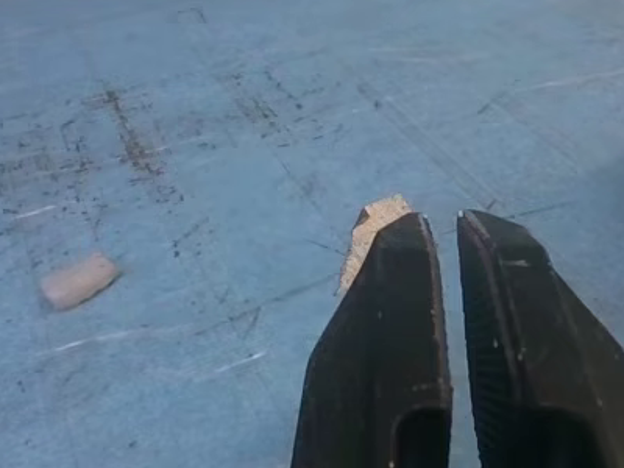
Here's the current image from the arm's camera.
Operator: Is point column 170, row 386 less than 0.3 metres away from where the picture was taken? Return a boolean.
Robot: true
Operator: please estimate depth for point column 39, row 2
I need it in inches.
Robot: 11.7 inches
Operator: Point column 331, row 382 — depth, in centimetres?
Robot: 6.6 centimetres
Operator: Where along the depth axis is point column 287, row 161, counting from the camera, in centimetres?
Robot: 19.5 centimetres
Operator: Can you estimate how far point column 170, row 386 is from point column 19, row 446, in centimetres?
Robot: 3.1 centimetres
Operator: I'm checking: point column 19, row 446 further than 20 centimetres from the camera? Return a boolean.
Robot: false
